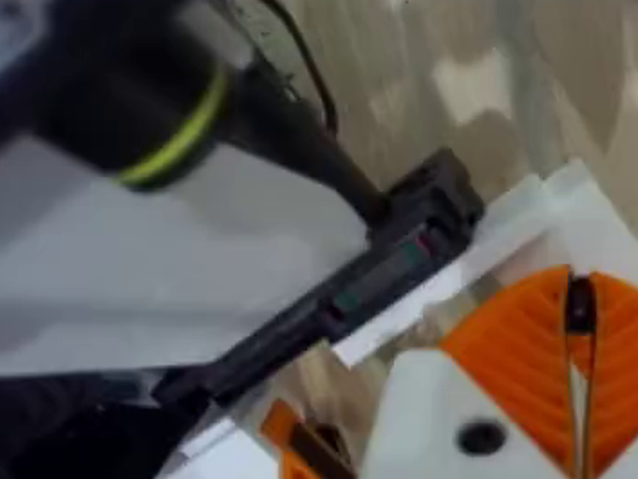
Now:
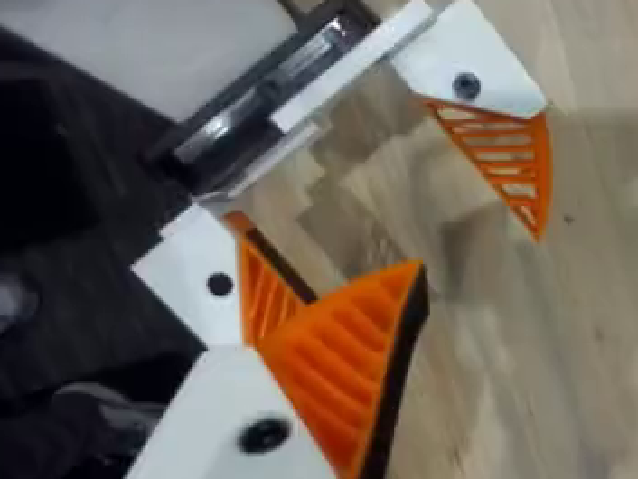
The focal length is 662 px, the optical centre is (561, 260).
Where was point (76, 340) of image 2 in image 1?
hidden
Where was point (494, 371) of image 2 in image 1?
hidden
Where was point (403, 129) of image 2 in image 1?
hidden
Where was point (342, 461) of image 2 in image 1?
on the gripper
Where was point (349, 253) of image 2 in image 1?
hidden
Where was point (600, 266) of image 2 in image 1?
out of view
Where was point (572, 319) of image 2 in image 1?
hidden
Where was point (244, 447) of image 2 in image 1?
on the gripper
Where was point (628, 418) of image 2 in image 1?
out of view
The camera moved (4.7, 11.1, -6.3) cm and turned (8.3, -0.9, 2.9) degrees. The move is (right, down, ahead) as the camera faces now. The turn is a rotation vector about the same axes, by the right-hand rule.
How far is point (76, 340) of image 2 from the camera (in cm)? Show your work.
Match in image 1: hidden, so can't triangulate
Estimated depth ≈ 127.1 cm
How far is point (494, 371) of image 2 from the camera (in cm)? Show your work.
Match in image 1: hidden, so can't triangulate
Estimated depth ≈ 47.0 cm
